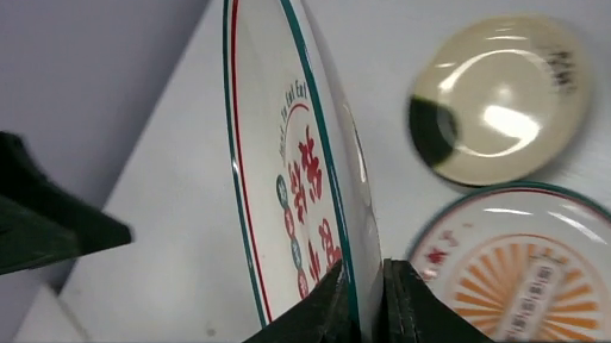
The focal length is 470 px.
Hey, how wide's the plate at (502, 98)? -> Approx. 6.1 in
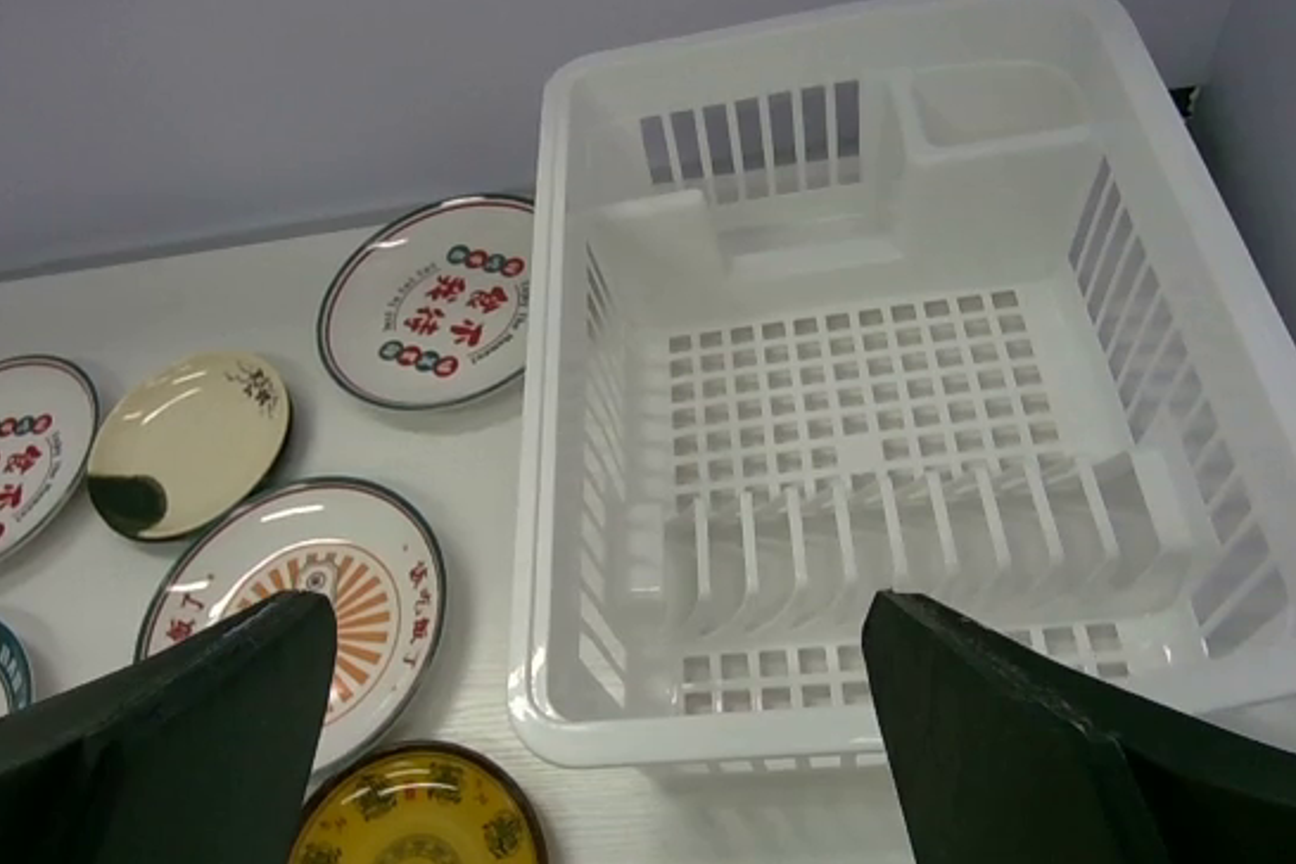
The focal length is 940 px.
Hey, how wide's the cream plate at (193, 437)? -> Approx. 5.9 in
